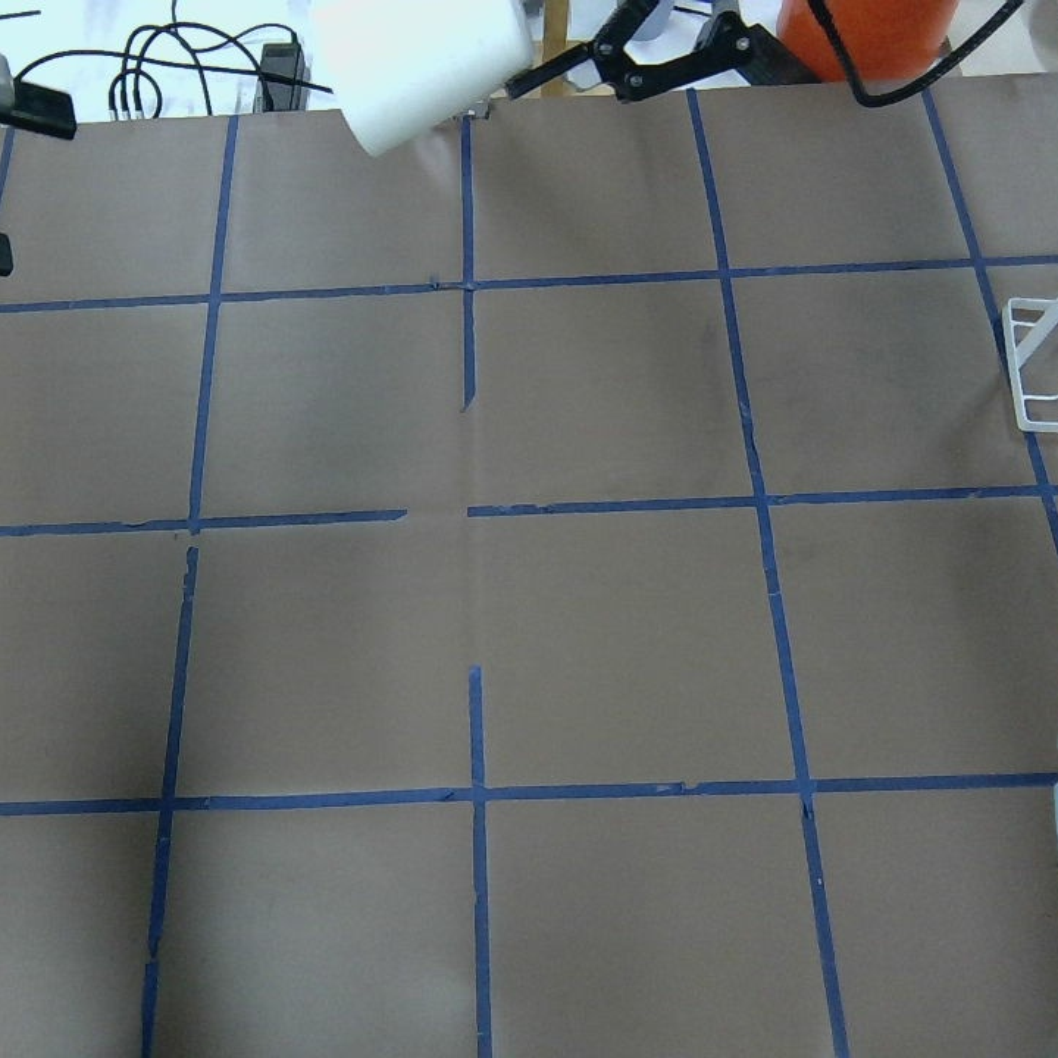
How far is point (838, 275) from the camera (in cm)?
96.1
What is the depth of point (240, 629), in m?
0.85
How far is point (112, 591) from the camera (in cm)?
87.3
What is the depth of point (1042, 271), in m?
0.95
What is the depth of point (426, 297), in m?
0.98
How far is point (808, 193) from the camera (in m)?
1.00
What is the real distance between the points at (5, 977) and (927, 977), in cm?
65.8
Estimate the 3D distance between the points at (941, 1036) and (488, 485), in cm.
52.6
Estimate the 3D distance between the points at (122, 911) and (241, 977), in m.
0.10
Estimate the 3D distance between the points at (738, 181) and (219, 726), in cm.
71.4
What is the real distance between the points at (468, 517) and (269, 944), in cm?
36.9
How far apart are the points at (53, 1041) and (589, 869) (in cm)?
40.3
